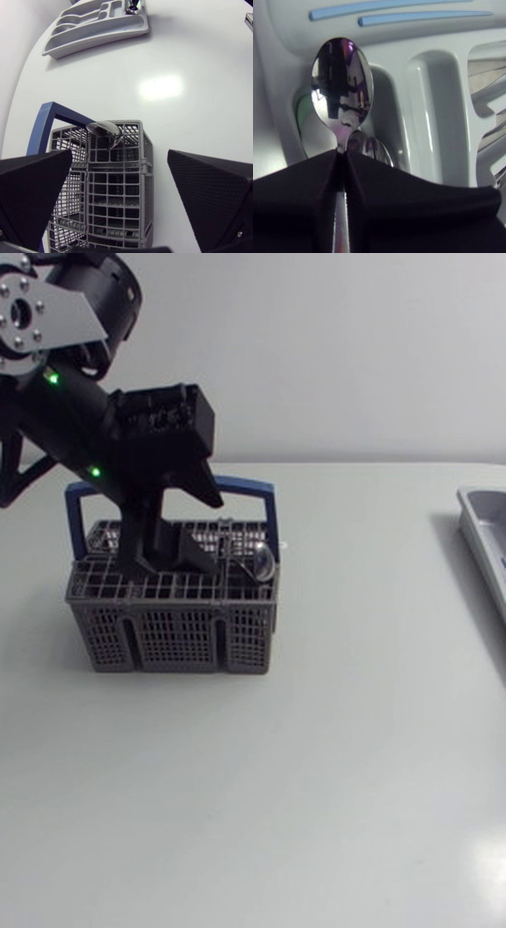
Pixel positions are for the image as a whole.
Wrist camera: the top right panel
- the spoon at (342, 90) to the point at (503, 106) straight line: 18.6 centimeters
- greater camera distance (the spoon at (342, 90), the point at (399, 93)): The point at (399, 93)
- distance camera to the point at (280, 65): 10.3 centimeters
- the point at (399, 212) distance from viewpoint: 4.1 centimeters
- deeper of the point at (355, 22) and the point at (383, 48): The point at (355, 22)
